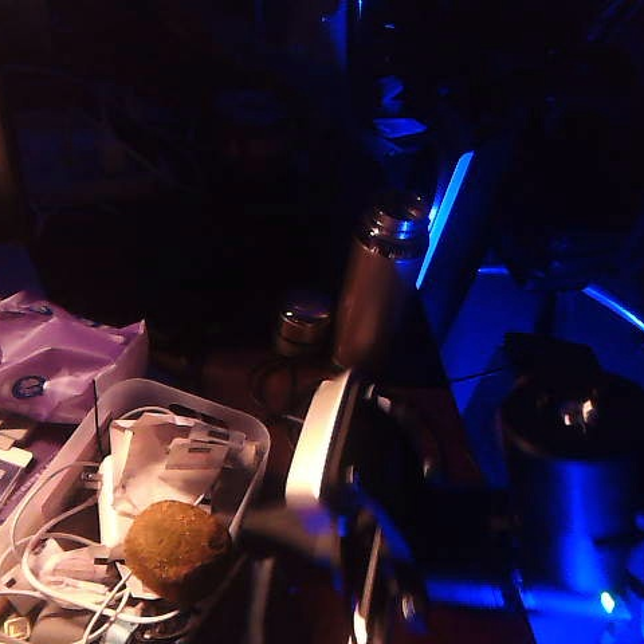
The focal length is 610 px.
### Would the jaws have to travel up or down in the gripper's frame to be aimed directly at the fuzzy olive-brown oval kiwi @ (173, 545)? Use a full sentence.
In the end effector's frame, pointing straight at the fuzzy olive-brown oval kiwi @ (173, 545) requires the gripper to move down.

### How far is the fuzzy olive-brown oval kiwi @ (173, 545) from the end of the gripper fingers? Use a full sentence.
The gap from the gripper tips to the fuzzy olive-brown oval kiwi @ (173, 545) is around 33.0 centimeters.

